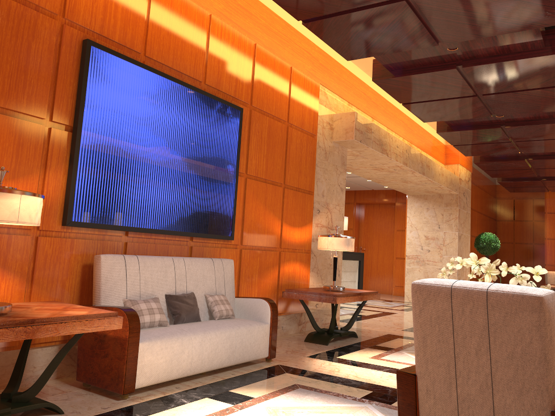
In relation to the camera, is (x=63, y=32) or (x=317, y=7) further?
(x=317, y=7)

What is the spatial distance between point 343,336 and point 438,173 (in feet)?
18.7

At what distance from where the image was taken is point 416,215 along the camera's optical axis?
42.5ft

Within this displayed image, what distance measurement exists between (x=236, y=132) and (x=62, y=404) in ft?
10.3

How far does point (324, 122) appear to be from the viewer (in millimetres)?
7318

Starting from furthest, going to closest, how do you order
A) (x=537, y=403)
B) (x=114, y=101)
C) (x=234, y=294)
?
(x=234, y=294) → (x=114, y=101) → (x=537, y=403)

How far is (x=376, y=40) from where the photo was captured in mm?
5176

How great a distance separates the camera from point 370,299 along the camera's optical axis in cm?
637

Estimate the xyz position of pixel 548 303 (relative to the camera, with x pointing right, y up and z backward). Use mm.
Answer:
(904, -318, -1685)

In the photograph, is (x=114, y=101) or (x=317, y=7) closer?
(x=114, y=101)

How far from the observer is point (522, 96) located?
662 centimetres

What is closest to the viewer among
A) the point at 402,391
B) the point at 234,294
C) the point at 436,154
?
the point at 402,391

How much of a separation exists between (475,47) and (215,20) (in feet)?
9.29

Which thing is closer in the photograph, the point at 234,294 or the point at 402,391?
the point at 402,391

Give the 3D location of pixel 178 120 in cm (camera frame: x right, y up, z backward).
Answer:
(-93, 82, -469)

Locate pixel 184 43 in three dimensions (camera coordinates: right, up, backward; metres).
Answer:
(-0.90, 1.59, -4.82)

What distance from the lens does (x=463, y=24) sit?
15.4 feet

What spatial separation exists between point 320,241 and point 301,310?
3.63 feet

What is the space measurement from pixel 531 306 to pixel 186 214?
355 cm

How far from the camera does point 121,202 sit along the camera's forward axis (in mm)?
4159

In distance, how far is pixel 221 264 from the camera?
4.90m

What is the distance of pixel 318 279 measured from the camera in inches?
282

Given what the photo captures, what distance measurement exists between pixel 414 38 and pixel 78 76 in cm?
325
